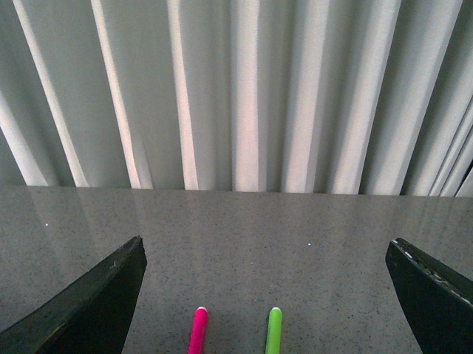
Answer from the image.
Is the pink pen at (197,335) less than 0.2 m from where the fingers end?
no
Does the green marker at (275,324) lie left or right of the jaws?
right
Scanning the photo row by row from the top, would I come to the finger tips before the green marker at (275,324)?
yes
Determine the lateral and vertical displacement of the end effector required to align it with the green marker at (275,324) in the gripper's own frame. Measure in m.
right 0.040 m, then down 0.269 m
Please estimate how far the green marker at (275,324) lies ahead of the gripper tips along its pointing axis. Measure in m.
0.151 m
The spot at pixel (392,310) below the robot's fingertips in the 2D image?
yes
